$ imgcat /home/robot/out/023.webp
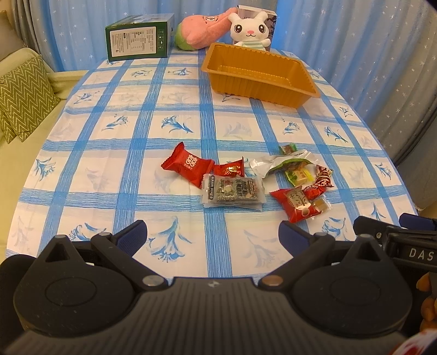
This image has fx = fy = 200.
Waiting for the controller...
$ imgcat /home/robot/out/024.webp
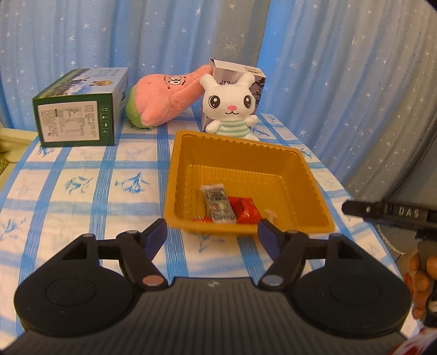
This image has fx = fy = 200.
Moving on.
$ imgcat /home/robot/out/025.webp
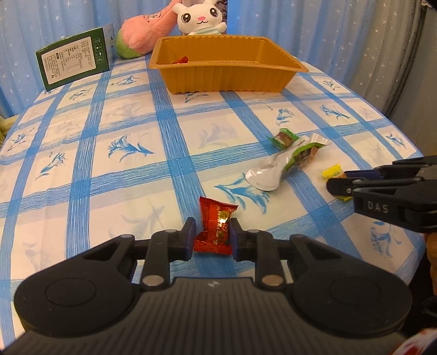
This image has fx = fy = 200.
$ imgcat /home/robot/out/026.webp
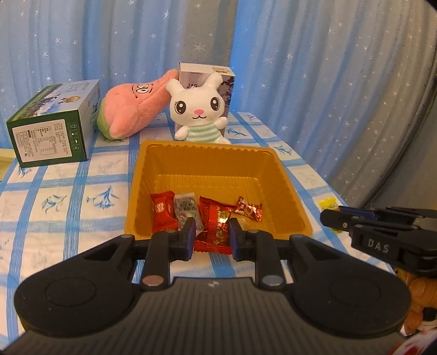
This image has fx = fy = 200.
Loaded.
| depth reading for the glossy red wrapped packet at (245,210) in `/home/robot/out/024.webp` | 31.5 centimetres. |
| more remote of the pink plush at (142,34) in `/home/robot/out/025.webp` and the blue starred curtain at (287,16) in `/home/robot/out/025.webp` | The blue starred curtain. |
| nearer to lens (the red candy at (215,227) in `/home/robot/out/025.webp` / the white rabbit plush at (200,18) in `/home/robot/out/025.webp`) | The red candy. |
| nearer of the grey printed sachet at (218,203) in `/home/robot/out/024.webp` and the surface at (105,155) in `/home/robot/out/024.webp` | The grey printed sachet at (218,203) in `/home/robot/out/024.webp`. |
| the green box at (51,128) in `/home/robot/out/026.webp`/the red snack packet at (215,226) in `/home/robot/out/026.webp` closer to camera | The red snack packet. |
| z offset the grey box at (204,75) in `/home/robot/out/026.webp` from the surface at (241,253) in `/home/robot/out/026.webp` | 34.1 centimetres. |
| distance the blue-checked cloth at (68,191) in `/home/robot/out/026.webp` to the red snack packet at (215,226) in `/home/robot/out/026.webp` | 33.6 centimetres. |
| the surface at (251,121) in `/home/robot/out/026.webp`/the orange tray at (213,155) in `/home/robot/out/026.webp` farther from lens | The surface at (251,121) in `/home/robot/out/026.webp`. |
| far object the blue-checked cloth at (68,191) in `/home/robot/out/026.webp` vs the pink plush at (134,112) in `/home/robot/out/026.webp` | The pink plush. |
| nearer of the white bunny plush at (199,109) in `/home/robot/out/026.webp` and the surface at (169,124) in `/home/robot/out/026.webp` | The white bunny plush at (199,109) in `/home/robot/out/026.webp`. |
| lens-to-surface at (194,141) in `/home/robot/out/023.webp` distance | 34.1 centimetres. |
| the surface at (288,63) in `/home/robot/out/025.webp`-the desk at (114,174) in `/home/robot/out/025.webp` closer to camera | The desk at (114,174) in `/home/robot/out/025.webp`. |
